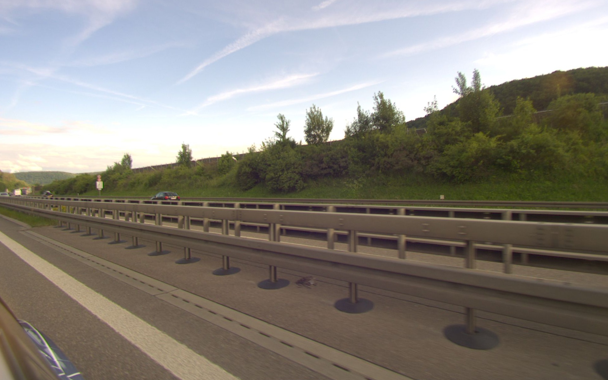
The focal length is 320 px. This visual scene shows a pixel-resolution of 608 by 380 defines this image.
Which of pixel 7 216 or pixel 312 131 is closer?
pixel 7 216

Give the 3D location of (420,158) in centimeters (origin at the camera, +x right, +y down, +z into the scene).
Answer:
(1021, -268, 2793)

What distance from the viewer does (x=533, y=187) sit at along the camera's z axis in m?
21.2

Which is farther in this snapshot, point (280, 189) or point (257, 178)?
point (257, 178)

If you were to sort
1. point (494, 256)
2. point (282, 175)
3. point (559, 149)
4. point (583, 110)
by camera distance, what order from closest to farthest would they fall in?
point (494, 256)
point (559, 149)
point (583, 110)
point (282, 175)

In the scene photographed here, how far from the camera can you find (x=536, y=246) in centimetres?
259

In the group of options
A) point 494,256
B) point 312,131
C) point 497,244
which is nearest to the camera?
point 497,244

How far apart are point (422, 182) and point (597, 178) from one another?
10565mm

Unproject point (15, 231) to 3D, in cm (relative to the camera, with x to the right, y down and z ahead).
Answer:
(-1141, 160, 1238)

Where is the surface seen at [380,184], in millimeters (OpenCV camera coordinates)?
(6987, -483, 29057)

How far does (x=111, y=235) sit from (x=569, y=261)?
39.3 ft

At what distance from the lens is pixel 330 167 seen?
33.5 meters

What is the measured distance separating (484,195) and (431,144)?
19.1 feet

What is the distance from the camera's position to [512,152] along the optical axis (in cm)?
2208

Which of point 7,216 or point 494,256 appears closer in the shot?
point 494,256

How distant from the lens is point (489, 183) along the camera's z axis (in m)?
23.2

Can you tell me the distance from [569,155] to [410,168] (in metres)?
10.9

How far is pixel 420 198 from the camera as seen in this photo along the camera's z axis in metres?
25.2

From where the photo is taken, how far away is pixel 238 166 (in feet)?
136

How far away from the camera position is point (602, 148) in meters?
21.2

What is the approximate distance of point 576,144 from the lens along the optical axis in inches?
863

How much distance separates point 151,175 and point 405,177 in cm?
5085

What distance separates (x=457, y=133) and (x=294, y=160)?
55.0 feet
